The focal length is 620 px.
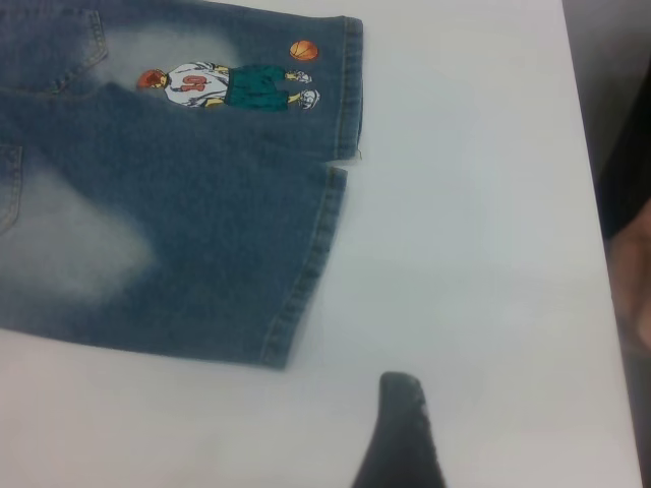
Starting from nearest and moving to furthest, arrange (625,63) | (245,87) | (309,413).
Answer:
(309,413), (245,87), (625,63)

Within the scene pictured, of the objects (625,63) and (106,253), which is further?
(625,63)

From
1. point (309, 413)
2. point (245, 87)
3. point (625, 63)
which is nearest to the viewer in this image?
point (309, 413)

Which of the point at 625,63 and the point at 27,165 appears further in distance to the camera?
the point at 625,63

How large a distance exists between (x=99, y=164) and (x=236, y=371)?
0.707 ft

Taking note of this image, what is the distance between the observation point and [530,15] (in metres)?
0.646

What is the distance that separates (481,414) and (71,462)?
267 millimetres

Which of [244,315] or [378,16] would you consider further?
[378,16]

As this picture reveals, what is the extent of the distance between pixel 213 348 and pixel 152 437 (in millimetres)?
69

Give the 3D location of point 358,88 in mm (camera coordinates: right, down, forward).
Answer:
(36, -150, 577)

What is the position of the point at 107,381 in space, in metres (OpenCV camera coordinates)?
(-0.144, 0.090, 0.423)

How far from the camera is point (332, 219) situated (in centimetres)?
49.3

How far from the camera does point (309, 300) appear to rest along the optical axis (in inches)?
18.05

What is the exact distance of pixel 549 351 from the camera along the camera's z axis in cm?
44.3

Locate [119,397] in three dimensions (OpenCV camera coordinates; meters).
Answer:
(-0.134, 0.099, 0.417)

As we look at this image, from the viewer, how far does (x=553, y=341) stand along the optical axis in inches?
17.63

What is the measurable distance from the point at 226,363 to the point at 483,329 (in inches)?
7.33

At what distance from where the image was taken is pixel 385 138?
0.549m

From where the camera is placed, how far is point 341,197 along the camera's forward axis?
1.654 feet

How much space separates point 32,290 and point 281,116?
250 mm

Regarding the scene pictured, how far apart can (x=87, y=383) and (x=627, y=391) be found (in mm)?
369

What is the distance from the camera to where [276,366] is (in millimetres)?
429

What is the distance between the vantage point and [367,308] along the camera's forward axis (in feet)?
1.500
